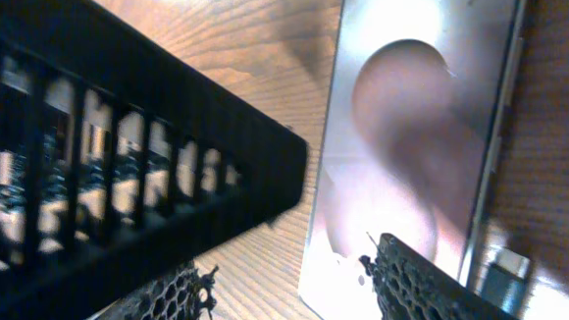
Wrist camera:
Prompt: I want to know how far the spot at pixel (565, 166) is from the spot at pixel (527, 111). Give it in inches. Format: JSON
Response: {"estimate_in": 0.8}

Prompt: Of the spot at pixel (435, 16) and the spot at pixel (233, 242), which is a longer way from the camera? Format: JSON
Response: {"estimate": "spot at pixel (233, 242)"}

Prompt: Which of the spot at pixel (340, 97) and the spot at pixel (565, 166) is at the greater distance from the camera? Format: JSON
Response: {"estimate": "spot at pixel (340, 97)"}

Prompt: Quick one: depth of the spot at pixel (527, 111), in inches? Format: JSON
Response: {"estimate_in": 4.1}

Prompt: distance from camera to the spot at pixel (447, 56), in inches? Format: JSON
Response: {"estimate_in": 4.4}

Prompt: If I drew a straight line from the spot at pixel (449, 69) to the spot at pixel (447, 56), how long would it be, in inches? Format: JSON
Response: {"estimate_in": 0.2}

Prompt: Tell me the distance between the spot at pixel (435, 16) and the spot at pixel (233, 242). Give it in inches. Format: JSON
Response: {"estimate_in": 7.8}

